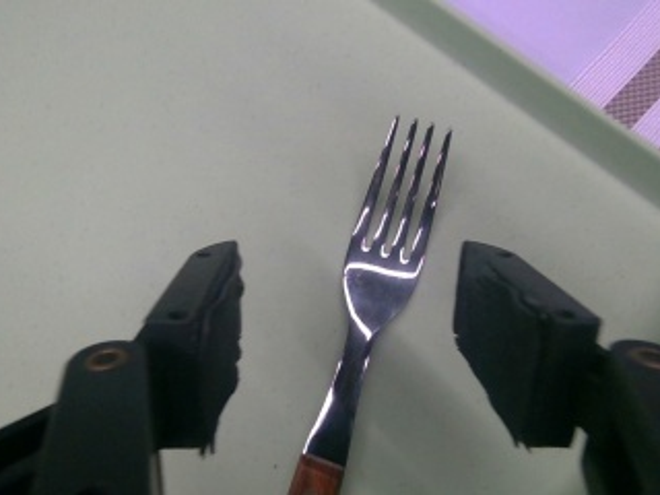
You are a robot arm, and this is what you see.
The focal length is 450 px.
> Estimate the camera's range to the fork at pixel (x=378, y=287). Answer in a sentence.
The distance between the lens and the fork at pixel (x=378, y=287) is 149 millimeters.
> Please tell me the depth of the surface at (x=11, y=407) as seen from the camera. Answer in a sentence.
The image puts the surface at (x=11, y=407) at a depth of 142 millimeters.
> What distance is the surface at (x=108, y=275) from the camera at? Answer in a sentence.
The surface at (x=108, y=275) sits 154 millimeters from the camera.
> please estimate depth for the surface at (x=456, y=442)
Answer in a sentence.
The image puts the surface at (x=456, y=442) at a depth of 135 millimeters.
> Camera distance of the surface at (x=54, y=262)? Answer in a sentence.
The z-distance from the camera to the surface at (x=54, y=262) is 156 millimeters.
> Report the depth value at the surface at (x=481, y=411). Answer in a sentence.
In camera coordinates, the surface at (x=481, y=411) has a depth of 138 millimeters.
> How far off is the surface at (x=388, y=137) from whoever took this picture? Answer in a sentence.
Looking through the camera, the surface at (x=388, y=137) is about 163 millimeters away.
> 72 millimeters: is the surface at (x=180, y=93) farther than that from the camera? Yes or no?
yes
